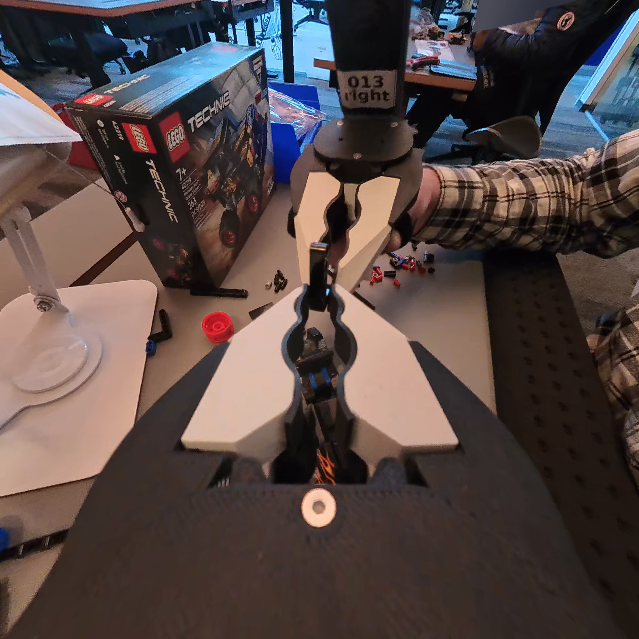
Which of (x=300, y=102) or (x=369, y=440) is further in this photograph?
(x=300, y=102)

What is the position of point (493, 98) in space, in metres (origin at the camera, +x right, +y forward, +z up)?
(0.941, 1.467, 1.187)

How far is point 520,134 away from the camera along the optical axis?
46.0 centimetres

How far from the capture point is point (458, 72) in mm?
1222

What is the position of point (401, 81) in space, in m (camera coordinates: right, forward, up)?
(0.054, 0.179, 0.156)

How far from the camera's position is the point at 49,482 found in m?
0.22

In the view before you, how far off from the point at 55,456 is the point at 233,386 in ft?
0.89

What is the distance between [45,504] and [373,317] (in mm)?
298

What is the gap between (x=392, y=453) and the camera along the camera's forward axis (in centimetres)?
6.3

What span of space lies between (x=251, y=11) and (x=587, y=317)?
3.61m

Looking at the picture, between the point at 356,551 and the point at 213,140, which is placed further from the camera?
the point at 213,140

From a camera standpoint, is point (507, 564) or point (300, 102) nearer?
point (507, 564)

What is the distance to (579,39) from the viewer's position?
1.21m

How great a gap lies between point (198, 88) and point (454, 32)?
2.47 meters

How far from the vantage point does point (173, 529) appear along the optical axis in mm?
47

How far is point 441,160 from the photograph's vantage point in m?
2.07

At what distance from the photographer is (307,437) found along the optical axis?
20.2 centimetres
